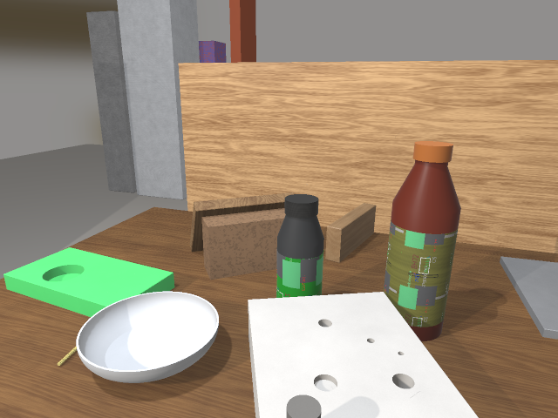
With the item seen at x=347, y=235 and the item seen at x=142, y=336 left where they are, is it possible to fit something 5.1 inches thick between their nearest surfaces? Yes
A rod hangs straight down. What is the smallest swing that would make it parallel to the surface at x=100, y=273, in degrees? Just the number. 90
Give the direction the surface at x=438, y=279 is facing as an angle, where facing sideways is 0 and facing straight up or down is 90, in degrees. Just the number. 0
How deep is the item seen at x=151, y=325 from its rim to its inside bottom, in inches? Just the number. 0.9
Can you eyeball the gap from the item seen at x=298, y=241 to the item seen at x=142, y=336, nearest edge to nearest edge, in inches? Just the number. 2.4
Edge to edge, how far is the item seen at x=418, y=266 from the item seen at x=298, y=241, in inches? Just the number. 2.3
